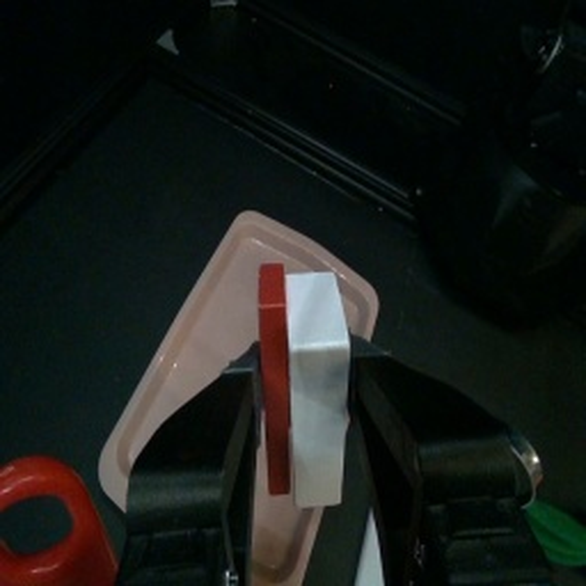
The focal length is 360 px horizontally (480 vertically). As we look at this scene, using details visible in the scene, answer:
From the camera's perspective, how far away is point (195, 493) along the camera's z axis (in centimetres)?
7.0

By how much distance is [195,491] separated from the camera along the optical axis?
70 millimetres

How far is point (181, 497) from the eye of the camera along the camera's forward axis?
7.0cm

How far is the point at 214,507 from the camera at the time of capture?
6.9 cm

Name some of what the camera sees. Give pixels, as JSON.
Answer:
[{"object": "salmon sushi", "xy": [305, 394]}, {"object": "pink plate", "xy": [211, 333]}]
